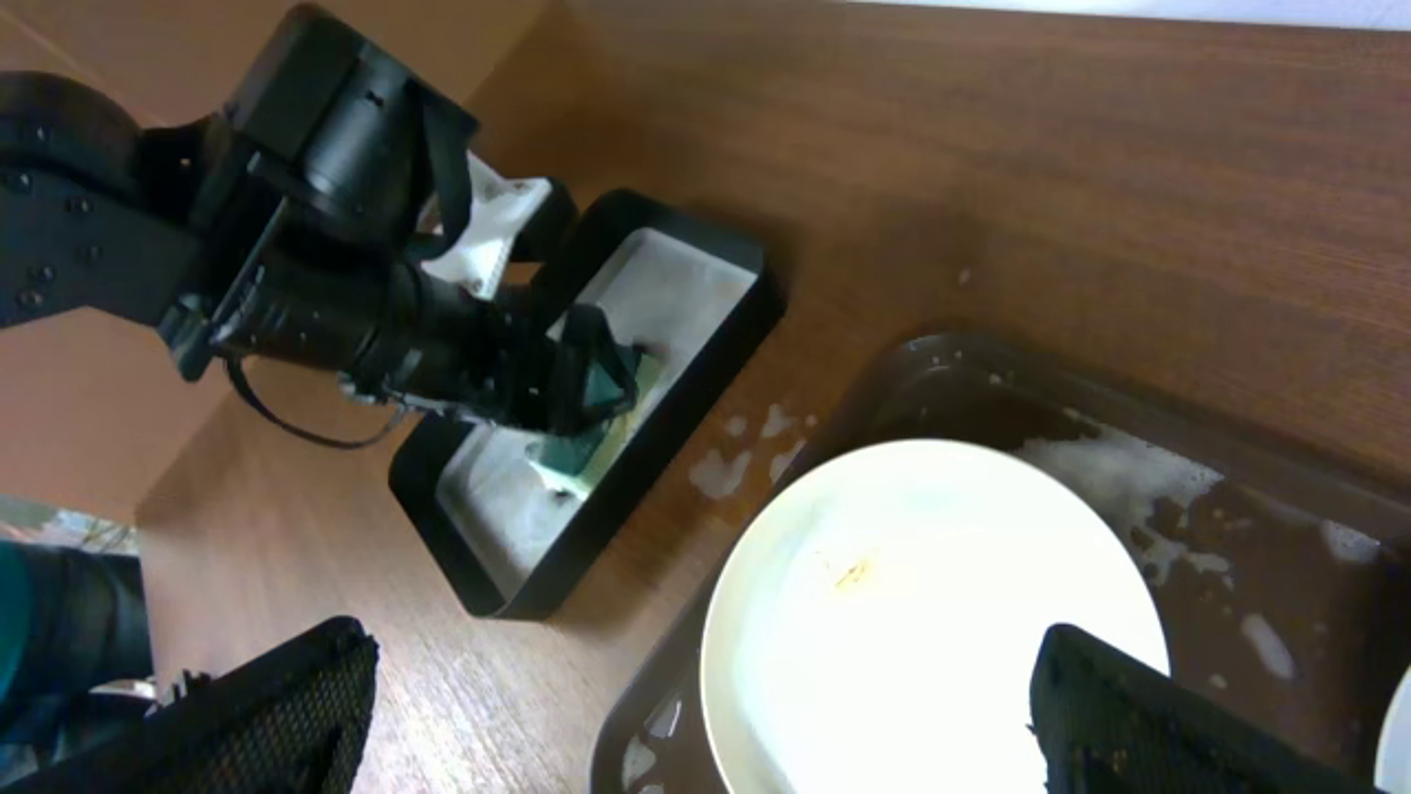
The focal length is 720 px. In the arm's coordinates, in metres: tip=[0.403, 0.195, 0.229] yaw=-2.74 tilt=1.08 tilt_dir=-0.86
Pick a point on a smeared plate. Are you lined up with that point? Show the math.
Smeared plate: at (909, 565)
Where the gripper would land if lowered straight down: (1010, 785)
Offset right in the picture ~ -0.025 m
Offset up in the picture ~ 0.089 m
Picture right, in the arm's axes = (cos(yaw), sin(yaw)) = (cos(-2.74), sin(-2.74)) = (-0.920, -0.391)
Picture up, in the arm's axes = (-sin(yaw), cos(yaw)) = (0.391, -0.920)
Move = offset right * picture right + offset up * picture up = -0.025 * (-0.920, -0.391) + 0.089 * (0.391, -0.920) = (0.058, -0.072) m
New position = tip + move = (0.403, 0.195) + (0.058, -0.072) = (0.461, 0.123) m
Distance to move = sqrt(0.058**2 + (-0.072)**2) = 0.092 m
Lined up (within 0.02 m)? 0.092 >= 0.02, so no
